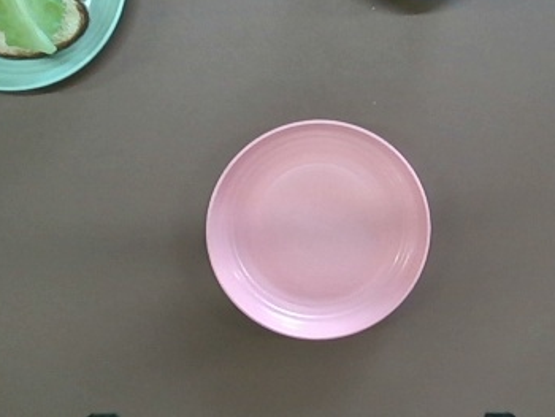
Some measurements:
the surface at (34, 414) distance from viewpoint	24 in.
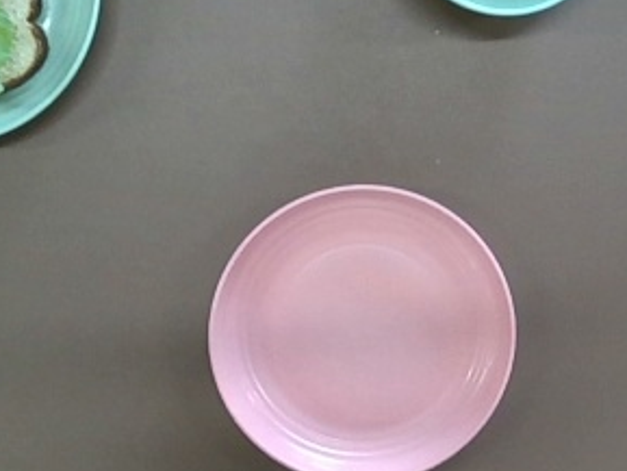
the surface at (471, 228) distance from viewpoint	21 in.
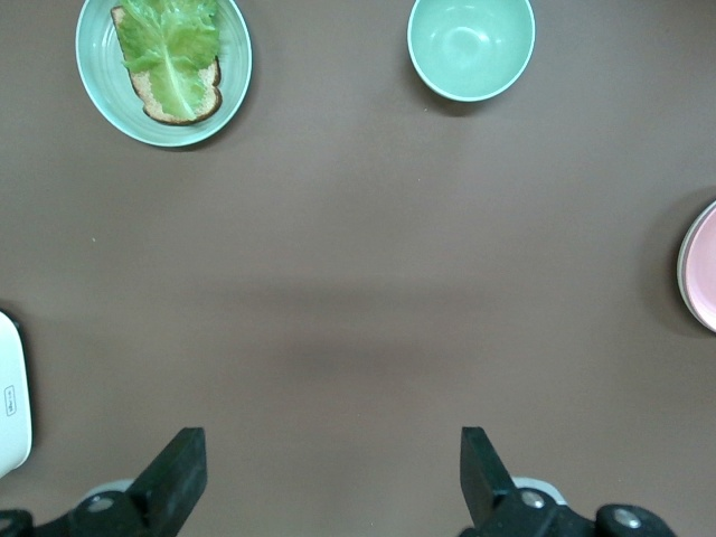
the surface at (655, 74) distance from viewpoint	20 in.
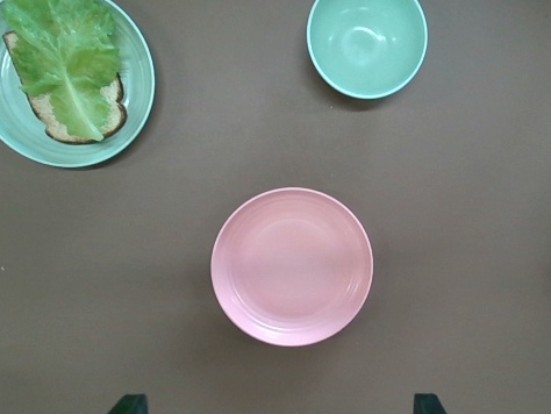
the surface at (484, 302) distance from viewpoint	23 in.
